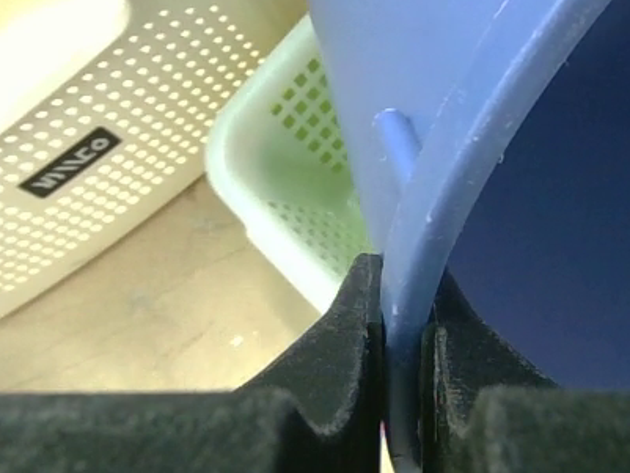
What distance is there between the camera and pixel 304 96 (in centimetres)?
38.0

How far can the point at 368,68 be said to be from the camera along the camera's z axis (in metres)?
0.122

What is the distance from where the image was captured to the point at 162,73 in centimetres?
37.8

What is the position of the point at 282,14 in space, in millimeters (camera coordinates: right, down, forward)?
(-19, -133, 406)

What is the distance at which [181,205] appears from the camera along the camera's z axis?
49.1cm

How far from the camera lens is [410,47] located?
106mm

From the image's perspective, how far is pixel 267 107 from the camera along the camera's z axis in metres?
0.370

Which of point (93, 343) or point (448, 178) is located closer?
point (448, 178)

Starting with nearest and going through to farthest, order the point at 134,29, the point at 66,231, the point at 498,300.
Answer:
1. the point at 498,300
2. the point at 134,29
3. the point at 66,231

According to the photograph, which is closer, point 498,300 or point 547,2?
point 547,2

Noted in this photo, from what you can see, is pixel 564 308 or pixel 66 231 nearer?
pixel 564 308

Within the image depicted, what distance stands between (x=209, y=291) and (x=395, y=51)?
370 millimetres

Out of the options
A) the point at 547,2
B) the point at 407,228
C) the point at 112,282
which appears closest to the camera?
the point at 547,2

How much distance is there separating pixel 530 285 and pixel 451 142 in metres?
0.102

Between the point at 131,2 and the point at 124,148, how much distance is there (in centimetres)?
10.1

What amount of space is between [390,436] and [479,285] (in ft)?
0.230

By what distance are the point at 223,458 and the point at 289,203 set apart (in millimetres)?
346

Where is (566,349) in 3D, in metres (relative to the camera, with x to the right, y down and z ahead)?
(0.067, 0.030, 0.176)

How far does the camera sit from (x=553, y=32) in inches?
2.84

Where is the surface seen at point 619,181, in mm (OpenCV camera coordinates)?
(91, -16, 193)

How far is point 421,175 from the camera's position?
0.296 feet

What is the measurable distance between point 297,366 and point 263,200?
0.273 m

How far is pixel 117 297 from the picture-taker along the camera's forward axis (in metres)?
0.492
